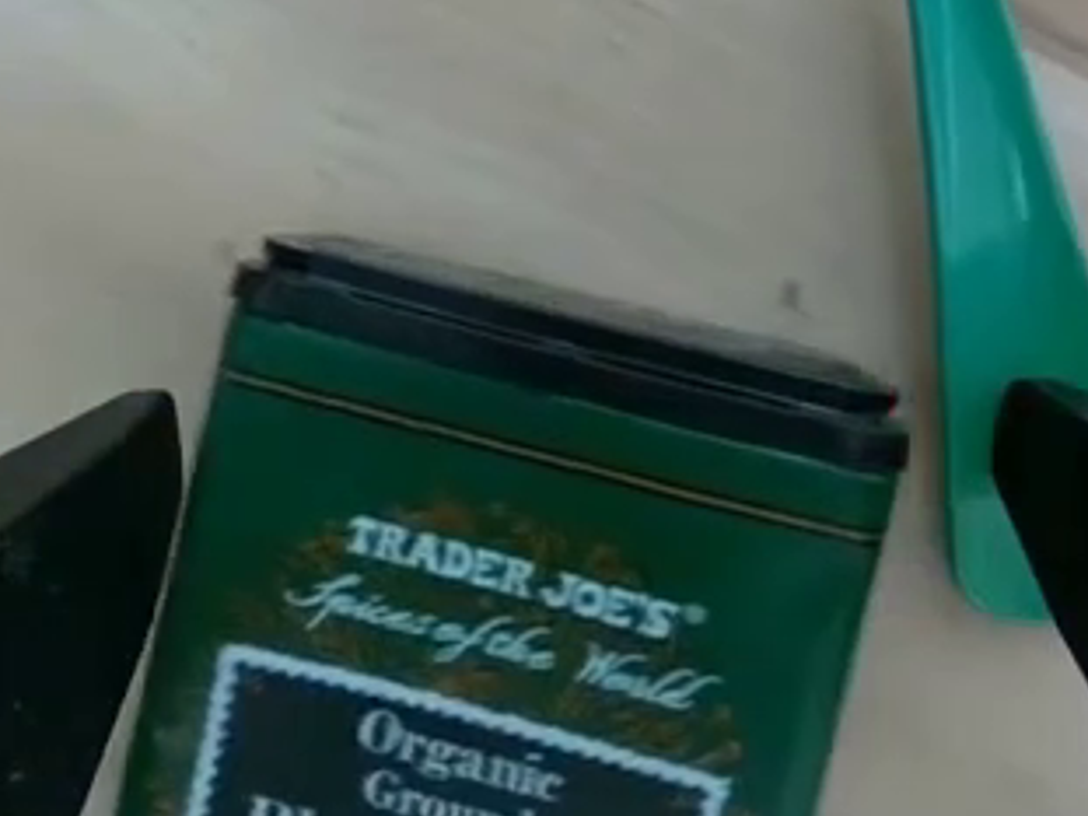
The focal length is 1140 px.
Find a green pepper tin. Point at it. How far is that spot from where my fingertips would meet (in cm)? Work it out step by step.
Where the fingertips would meet: at (622, 453), depth ≈ 10.9 cm
Green pepper tin: at (502, 597), depth ≈ 9.2 cm
Ahead = object depth − fingertip depth = 9.2 − 10.9 = -1.7 cm
Right of the fingertips ≈ -1.1 cm
Down from the fingertips ≈ 0.9 cm
Straight-line distance = √(ahead² + right² + down²) = √((-1.7)² + (-1.1)² + 0.9²) = 2.2 cm
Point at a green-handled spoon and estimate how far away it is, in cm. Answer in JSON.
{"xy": [977, 264], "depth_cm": 11.3}
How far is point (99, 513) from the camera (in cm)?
8.9
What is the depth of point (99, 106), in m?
0.12
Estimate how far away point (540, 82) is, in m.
0.12
